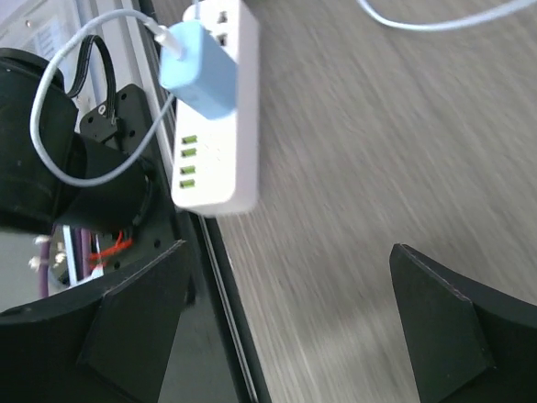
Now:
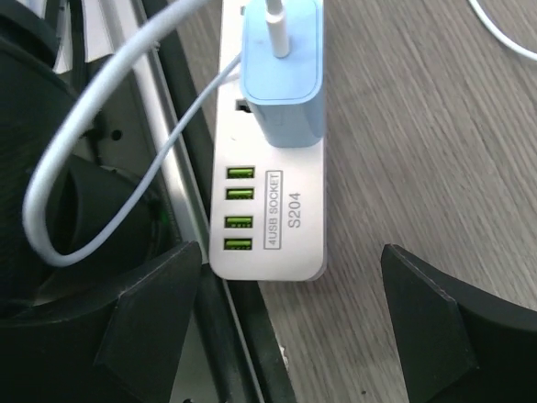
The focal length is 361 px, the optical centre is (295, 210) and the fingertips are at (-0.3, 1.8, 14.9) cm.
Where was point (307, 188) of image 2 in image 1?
[226, 142]
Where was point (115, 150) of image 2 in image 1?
[131, 142]
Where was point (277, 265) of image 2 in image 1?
[209, 193]
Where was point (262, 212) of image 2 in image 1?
[200, 162]
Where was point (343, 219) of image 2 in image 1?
[270, 169]
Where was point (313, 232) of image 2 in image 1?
[229, 170]
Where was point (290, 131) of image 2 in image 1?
[205, 106]
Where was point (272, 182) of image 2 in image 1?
[206, 142]
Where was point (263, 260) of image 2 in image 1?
[201, 191]
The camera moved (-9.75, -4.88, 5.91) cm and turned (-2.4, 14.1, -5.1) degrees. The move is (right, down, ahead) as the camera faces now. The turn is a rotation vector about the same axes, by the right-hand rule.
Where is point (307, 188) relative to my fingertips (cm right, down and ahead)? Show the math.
Same point in image 1: (226, 142)
Lens distortion: small
Corrected for the turn = (226, 142) rotated by (2.4, -14.1, 5.1) degrees = (134, 109)
Parallax in x = 134 - 307 = -173 px
Pixels from centre = 134 - 295 = -161 px
Depth = (focal length * move right - pixels from centre * move ahead) / parallax = (361 * (-9.75) - (-161) * 5.91) / (-173) = (-3519.75 - (-951.51)) / (-173) = -2568.24 / (-173) = 14.8 cm
Right of the camera = (x - centre x) * depth / focal length = (307 - 295) * 14.8 / 361 = 0.5 cm
Down from the camera = (y - centre y) * depth / focal length = (188 - 210) * 14.8 / 361 = -0.9 cm
Offset = (right, down, depth) - fingertips = (0.5, -0.9, 14.8) - (-0.3, 1.8, 14.9) = (0.8, -2.7, -0.1) cm
Between the fingers? no
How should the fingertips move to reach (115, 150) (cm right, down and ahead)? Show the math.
Same point in image 1: (131, 142)
Lens distortion: small
Corrected for the turn = (131, 142) rotated by (2.4, -14.1, 5.1) degrees = (14, 92)
Parallax in x = 14 - 115 = -101 px
Pixels from centre = 14 - 295 = -281 px
Depth = (focal length * move right - pixels from centre * move ahead) / parallax = (361 * (-9.75) - (-281) * 5.91) / (-101) = (-3519.75 - (-1660.71)) / (-101) = -1859.04 / (-101) = 18.4 cm
Right of the camera = (x - centre x) * depth / focal length = (115 - 295) * 18.4 / 361 = -9.2 cm
Down from the camera = (y - centre y) * depth / focal length = (150 - 210) * 18.4 / 361 = -3.1 cm
Offset = (right, down, depth) - fingertips = (-9.2, -3.1, 18.4) - (-0.3, 1.8, 14.9) = (-8.9, -4.9, 3.5) cm
Between the fingers? no
